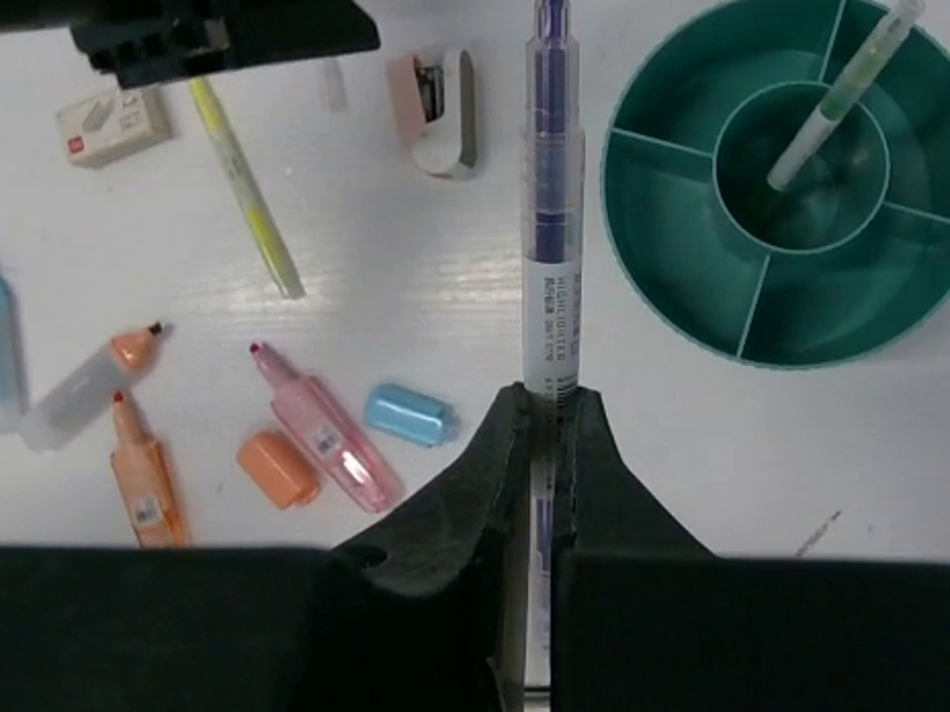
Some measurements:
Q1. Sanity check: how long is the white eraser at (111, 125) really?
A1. Roughly 2.3 inches.

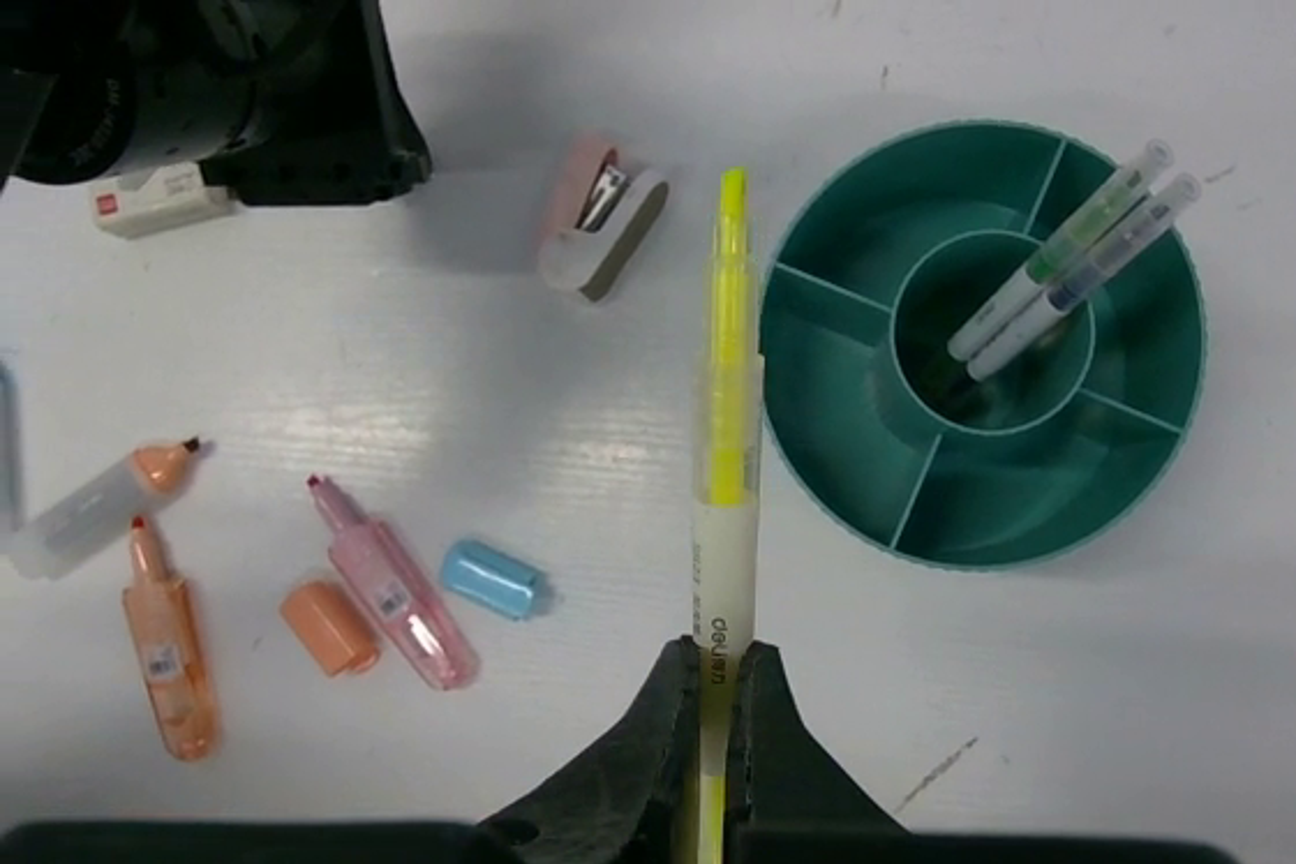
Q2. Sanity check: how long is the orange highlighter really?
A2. Roughly 4.5 inches.

